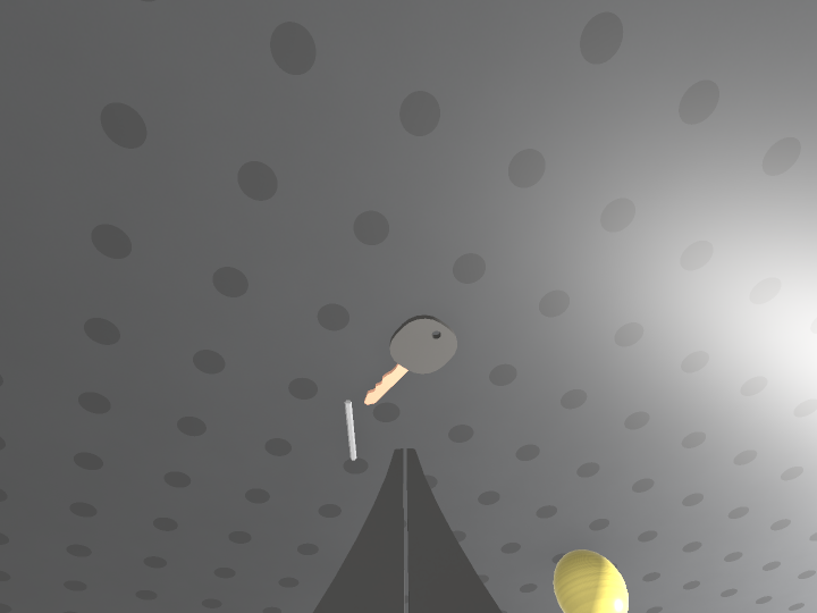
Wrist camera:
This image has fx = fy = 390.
Q: Which side of the fingers is the ball at pixel <589, 584> on, and how far over? Tell me briefly.
A: Roughly 4 inches right.
Q: In which direction and by how much should the end effector translate sideways to align with the surface at <597, 242>? Tell me briefly.
A: It's 3 inches right.
Q: Does the extended centerline of the gripper come within 1 inch of the surface at <557, 261>?
A: no
Q: Please say if the driver bit at pixel <351, 429> is on the left or right of the tool. Tell me briefly.
A: Left, I think.
Q: can u tell if the surface at <672, 500> is left or right of gripper
Tell me briefly.
A: Looks like right.
Q: Could you estimate how far the key at pixel <417, 351> is from the fingertips of the gripper? Tell me briefly.
A: About 2 inches straight-line.
Q: Range to the driver bit at pixel <351, 429>? Tell me briefly.
A: Roughly 7 inches.
Q: what depth is the ball at pixel <589, 584> at
Tell me briefly.
A: About 9 inches from the camera.
